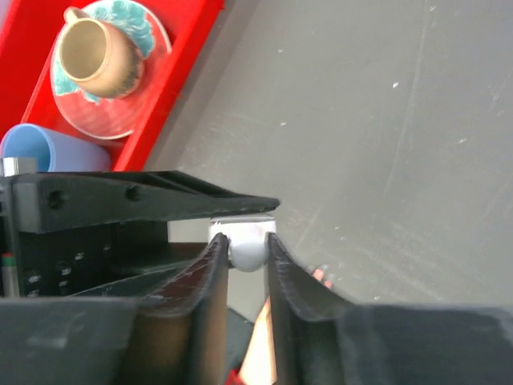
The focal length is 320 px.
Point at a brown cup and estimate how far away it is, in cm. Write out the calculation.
Pixel: (107, 62)
Edge pixels: (82, 88), (112, 25)
Apparent span = √((112 − 82)² + (88 − 25)²) = 70 px
True span ≈ 9.3 cm
Distance from the camera = focal length × true span ÷ apparent span = 320 × 9.3 ÷ 70 = 42.5 cm
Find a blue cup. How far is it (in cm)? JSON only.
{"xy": [59, 152], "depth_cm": 41.3}
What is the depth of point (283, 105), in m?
0.461
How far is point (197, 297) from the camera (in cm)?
7.6
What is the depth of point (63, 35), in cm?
42.4
